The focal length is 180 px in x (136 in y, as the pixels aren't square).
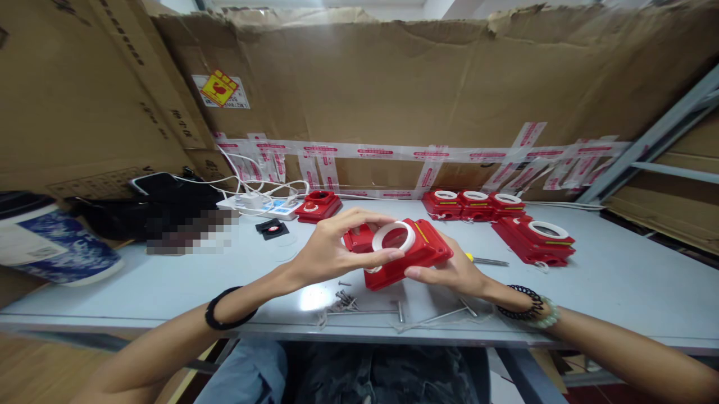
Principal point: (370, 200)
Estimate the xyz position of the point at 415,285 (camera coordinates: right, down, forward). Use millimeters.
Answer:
(69, 172, 271)

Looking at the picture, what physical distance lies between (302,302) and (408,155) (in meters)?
0.41

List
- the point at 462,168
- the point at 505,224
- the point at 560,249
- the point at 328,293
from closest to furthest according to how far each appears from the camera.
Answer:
1. the point at 328,293
2. the point at 560,249
3. the point at 505,224
4. the point at 462,168

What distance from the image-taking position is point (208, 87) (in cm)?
36.5

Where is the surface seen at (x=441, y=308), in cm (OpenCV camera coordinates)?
(9.6, 19.3, 24.0)

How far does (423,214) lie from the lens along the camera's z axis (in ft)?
1.55

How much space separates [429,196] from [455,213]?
85 millimetres

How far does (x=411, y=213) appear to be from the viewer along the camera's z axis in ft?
1.56

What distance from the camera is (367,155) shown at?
42.6cm

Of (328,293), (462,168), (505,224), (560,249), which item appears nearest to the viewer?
(328,293)

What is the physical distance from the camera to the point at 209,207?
47.2 cm

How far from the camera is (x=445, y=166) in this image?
1.451ft

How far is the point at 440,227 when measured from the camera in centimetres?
41.8

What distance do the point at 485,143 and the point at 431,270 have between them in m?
0.40

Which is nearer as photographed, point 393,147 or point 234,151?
point 393,147

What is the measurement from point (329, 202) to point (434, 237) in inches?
12.02

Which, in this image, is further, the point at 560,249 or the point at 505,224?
the point at 505,224

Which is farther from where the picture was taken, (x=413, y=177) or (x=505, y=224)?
(x=413, y=177)

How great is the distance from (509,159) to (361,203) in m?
0.40

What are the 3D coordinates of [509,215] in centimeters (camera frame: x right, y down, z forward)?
(33.3, 4.5, 42.3)

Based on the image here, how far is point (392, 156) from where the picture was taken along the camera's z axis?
1.391ft

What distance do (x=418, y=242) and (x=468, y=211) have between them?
321mm

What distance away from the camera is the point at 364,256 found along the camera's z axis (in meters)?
0.17
